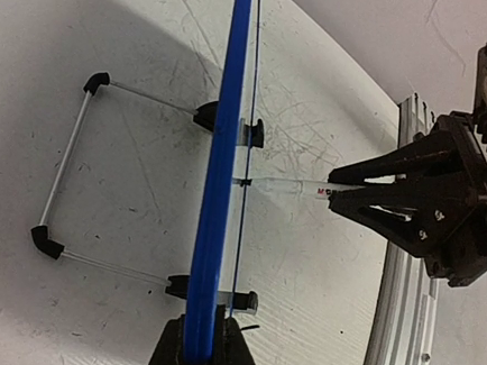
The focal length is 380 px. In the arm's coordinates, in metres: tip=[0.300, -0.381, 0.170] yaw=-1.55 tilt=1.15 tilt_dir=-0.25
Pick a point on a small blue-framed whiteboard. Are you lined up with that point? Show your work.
Small blue-framed whiteboard: at (222, 200)
Spot straight below the gripper: (76, 349)
Gap right in the image ≈ -0.014 m (measured parallel to the ground, though from here the point appears right of the landing spot)
Gap up in the image ≈ 0.023 m
Image right, in the arm's axes = (cos(yaw), sin(yaw)) = (cos(-1.55), sin(-1.55)) = (0.021, -1.000)
Image up, in the arm's axes = (-sin(yaw), cos(yaw)) = (1.000, 0.021)
Move = gap right * image right + gap up * image up = -0.014 * (0.021, -1.000) + 0.023 * (1.000, 0.021) = (0.023, 0.014) m
New position = tip + move = (0.300, -0.381) + (0.023, 0.014) = (0.323, -0.367) m
Length of the move = sqrt(0.023^2 + 0.014^2) = 0.027 m
Lined up (within 0.02 m)? 0.027 >= 0.02, so no
